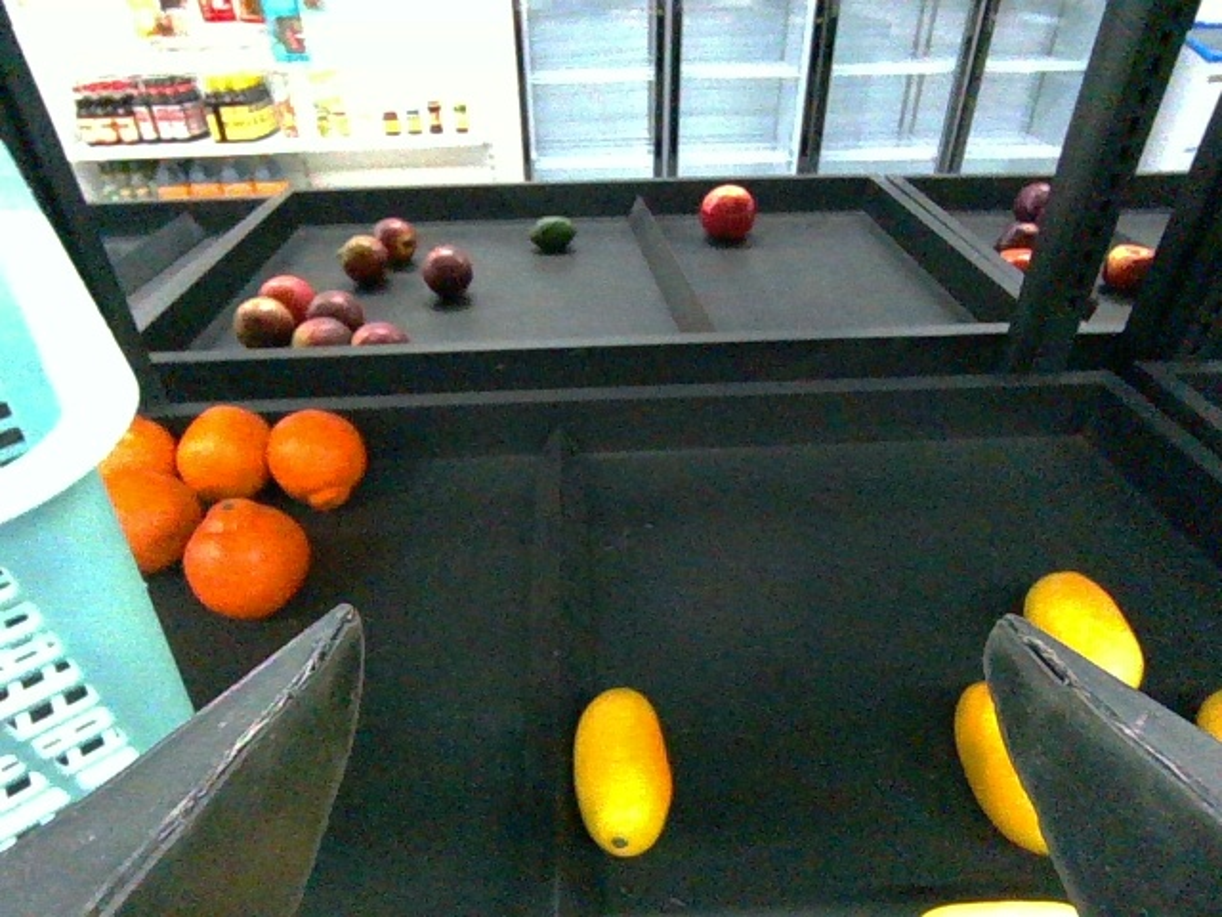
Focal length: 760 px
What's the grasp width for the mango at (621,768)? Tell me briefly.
For the mango at (621,768), the width is 6.3 centimetres.
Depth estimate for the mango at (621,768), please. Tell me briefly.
From where the picture was taken, the mango at (621,768) is about 46.9 centimetres away.
